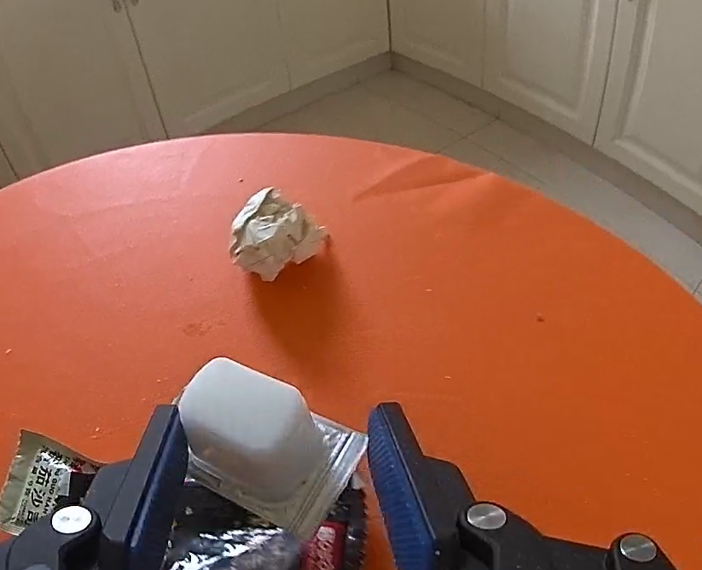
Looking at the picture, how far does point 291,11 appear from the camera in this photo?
139.0 cm

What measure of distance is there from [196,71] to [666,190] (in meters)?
1.291

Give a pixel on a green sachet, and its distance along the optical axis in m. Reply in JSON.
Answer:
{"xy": [32, 479], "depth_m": 0.137}

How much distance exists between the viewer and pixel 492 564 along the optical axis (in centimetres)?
7.2

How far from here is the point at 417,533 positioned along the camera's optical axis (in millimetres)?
81

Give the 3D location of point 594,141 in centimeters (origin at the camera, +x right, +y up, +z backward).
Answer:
(67.2, 38.1, -129.0)

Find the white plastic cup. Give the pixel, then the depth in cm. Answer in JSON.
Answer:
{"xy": [243, 433], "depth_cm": 11.3}

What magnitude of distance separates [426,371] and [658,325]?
0.324ft

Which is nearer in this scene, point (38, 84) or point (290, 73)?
point (38, 84)

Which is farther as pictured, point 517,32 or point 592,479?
point 517,32

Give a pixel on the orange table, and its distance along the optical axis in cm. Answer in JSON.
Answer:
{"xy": [583, 404], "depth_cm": 16.6}

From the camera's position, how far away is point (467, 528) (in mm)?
79

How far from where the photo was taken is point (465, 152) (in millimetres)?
1451

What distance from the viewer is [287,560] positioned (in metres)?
0.110

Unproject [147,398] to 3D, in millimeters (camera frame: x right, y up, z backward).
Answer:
(-71, -41, -175)

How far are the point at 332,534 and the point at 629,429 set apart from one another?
108mm

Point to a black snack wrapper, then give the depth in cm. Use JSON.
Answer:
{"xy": [250, 558], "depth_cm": 11.0}

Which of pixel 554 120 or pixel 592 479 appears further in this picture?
pixel 554 120

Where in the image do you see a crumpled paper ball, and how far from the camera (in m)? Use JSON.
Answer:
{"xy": [275, 232], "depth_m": 0.192}

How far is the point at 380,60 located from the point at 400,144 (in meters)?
0.448

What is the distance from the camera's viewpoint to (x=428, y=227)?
0.226m

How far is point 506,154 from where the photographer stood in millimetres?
1435
